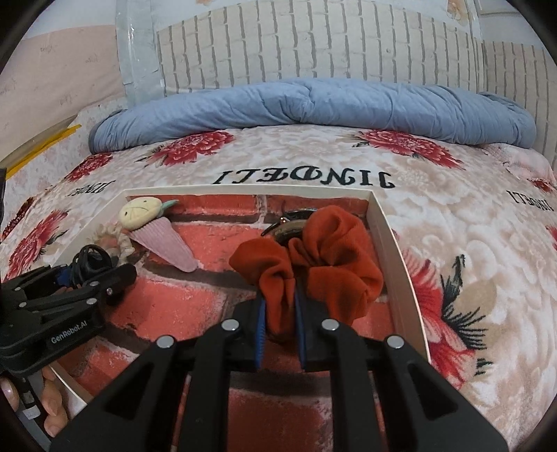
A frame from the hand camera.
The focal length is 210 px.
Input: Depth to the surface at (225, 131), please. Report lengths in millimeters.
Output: about 586 mm
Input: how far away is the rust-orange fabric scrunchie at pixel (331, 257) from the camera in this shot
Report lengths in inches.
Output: about 4.1 in
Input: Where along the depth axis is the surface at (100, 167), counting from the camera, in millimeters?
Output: about 571 mm
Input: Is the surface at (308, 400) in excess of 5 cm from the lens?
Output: yes
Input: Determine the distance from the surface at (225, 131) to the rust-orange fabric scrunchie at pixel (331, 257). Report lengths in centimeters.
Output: about 60.1 cm
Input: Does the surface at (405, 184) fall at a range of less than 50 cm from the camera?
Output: yes
